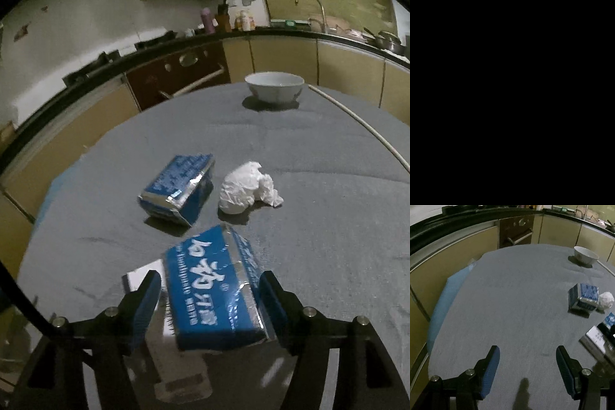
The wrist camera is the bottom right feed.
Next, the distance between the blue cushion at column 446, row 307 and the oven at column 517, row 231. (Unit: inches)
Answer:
It's about 24.8 in.
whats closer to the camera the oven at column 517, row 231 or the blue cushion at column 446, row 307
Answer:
That would be the blue cushion.
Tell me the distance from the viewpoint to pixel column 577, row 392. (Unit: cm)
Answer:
Maybe 5.5 cm.
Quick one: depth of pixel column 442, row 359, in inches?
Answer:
It's roughly 7.2 in from the lens.
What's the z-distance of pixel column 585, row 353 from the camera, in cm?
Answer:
19.4 cm.
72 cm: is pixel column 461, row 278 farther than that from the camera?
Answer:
Nope.
